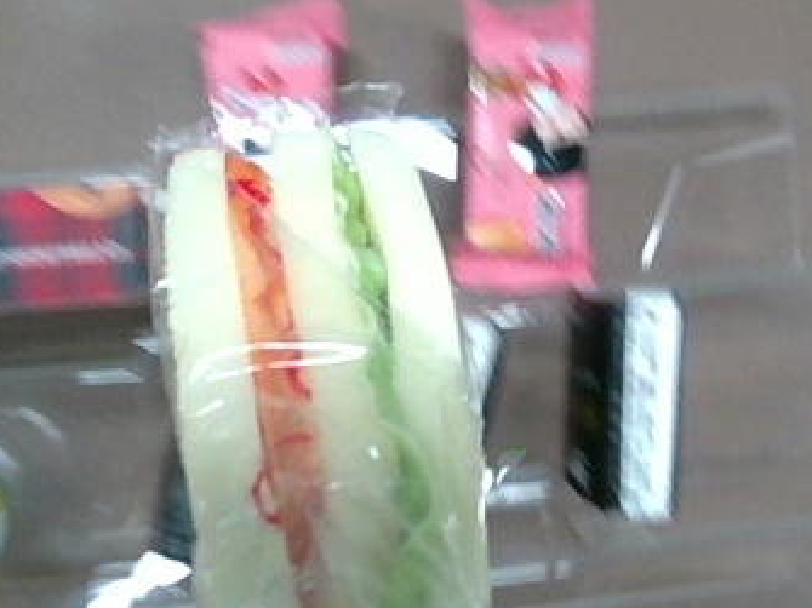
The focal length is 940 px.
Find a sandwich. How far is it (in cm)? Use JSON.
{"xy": [309, 313], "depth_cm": 12.9}
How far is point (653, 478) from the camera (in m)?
0.31
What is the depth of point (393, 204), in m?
0.14
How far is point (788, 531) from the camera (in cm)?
45.8
